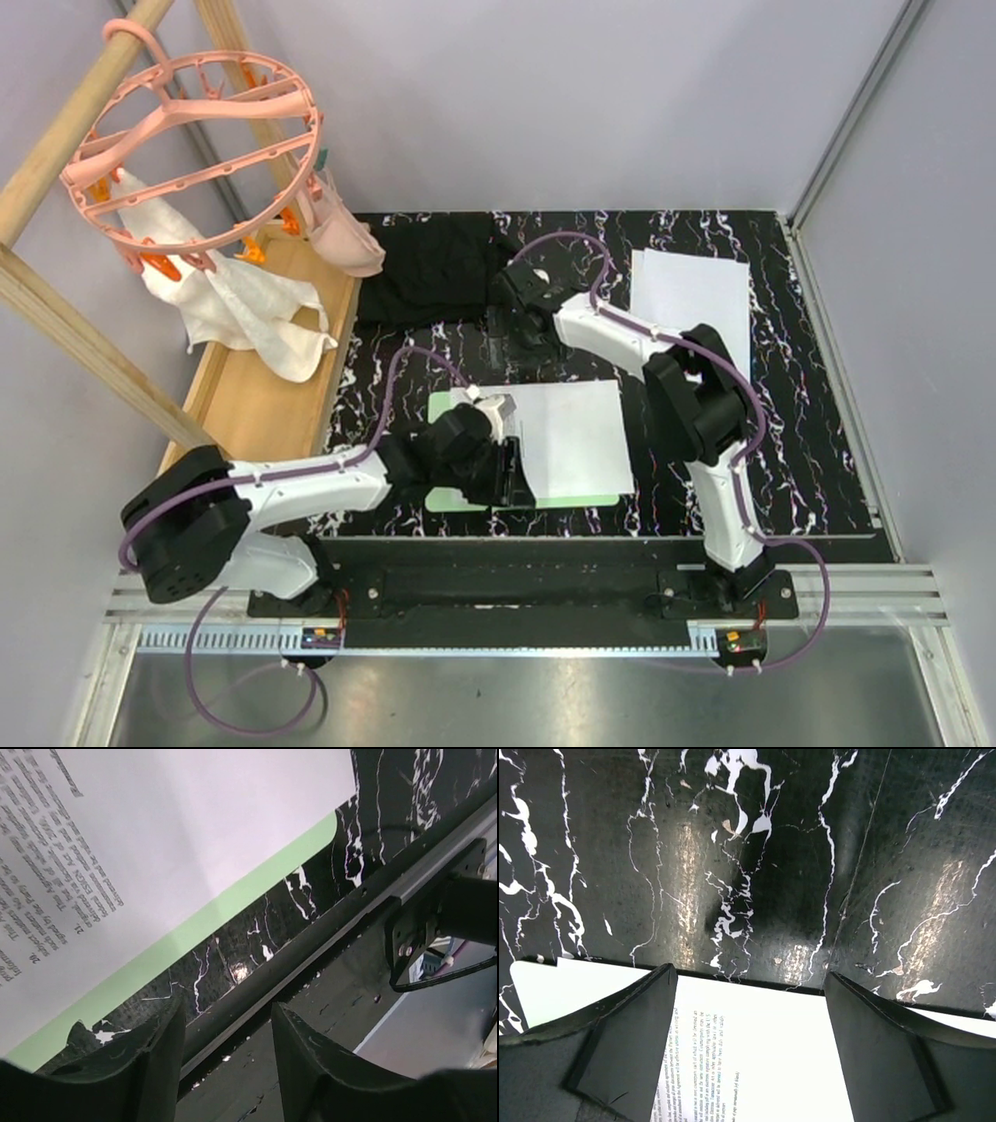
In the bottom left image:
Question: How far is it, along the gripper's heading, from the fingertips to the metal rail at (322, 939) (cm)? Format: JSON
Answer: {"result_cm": 11.1}

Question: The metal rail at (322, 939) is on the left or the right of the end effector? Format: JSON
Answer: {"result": "right"}

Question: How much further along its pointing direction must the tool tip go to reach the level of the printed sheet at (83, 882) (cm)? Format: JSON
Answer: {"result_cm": 4.0}

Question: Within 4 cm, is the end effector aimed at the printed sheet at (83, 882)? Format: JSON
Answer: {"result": false}

